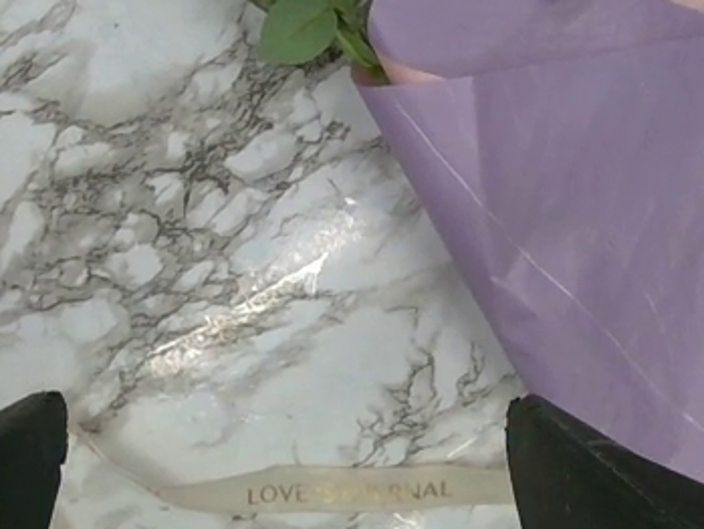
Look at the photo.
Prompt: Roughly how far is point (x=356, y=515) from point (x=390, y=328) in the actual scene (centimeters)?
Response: about 10.7cm

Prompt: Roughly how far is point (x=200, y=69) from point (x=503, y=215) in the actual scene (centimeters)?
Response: about 18.4cm

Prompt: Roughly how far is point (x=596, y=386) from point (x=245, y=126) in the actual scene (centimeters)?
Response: about 23.0cm

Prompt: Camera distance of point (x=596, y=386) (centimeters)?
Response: about 40.0cm

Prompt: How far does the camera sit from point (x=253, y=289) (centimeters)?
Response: about 43.6cm

